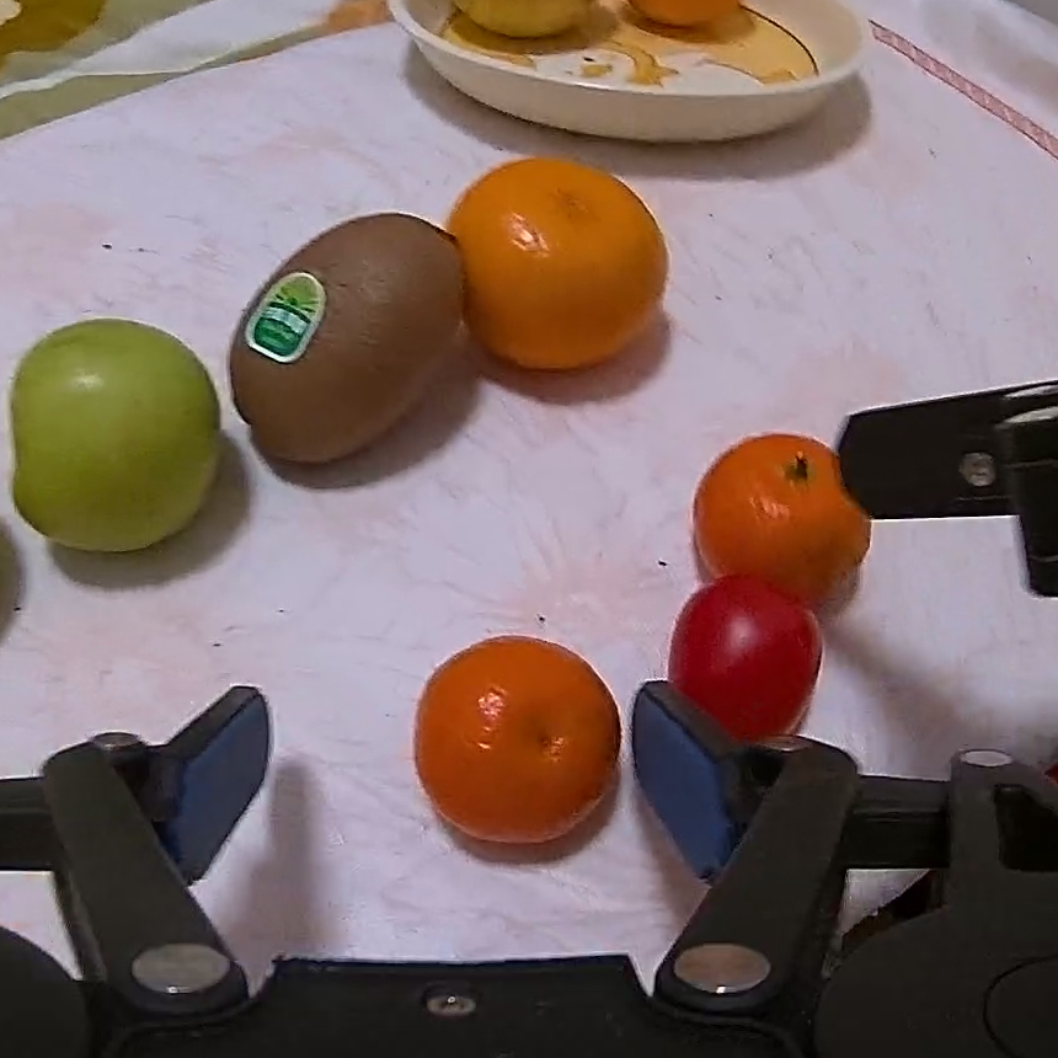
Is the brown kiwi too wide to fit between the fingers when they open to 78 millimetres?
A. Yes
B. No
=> B
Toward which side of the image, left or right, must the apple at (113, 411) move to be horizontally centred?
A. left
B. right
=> B
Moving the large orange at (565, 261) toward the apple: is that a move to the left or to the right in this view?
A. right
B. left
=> B
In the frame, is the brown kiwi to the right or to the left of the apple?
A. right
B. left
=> A
